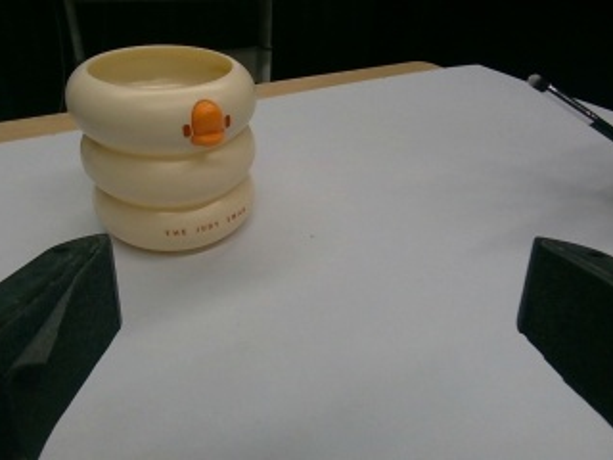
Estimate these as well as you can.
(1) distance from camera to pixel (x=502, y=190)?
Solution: ~0.353 meters
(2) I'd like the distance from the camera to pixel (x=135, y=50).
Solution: ~0.246 meters
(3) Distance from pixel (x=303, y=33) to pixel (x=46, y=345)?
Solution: ~1.871 meters
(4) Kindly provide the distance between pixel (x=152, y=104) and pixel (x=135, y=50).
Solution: ~0.079 meters
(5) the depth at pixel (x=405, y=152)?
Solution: ~0.392 meters
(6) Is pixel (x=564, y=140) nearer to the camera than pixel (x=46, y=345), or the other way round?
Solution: Pixel (x=46, y=345)
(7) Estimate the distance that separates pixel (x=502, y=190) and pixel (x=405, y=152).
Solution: ~0.090 meters
